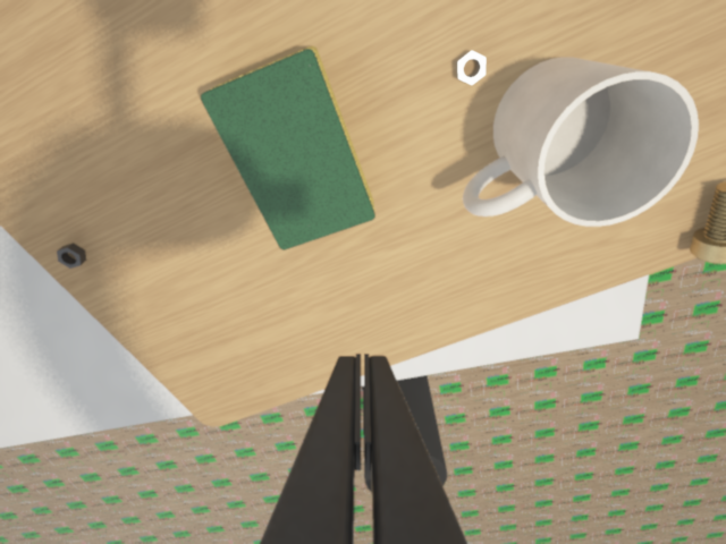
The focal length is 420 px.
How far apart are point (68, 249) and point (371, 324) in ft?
0.788

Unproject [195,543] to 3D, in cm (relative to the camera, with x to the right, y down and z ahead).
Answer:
(-93.7, 152.2, 235.4)

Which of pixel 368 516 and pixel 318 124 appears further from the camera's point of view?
pixel 368 516

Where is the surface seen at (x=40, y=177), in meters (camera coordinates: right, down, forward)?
(-0.224, -0.066, 0.292)

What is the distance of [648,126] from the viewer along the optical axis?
237 mm

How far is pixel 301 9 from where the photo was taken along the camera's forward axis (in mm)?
243

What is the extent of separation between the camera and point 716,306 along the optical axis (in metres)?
1.559

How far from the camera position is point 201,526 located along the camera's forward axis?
226.4 centimetres

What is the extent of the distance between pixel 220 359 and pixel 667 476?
2.583 metres

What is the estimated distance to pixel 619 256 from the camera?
13.18 inches

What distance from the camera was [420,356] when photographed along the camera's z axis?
0.387 meters

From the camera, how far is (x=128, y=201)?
302mm

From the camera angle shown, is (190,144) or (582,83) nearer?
(582,83)

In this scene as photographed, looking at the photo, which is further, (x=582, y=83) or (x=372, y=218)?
(x=372, y=218)

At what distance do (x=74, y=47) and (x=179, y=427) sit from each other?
1903 mm

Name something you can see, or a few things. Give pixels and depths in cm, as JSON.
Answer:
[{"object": "bolt", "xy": [714, 232], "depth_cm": 30.4}, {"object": "mug", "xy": [592, 144], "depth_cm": 28.4}, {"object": "nut", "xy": [479, 70], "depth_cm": 25.6}, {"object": "sponge", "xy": [292, 149], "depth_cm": 25.6}]

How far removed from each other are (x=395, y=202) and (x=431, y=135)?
0.053 m

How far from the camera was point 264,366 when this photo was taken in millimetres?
388
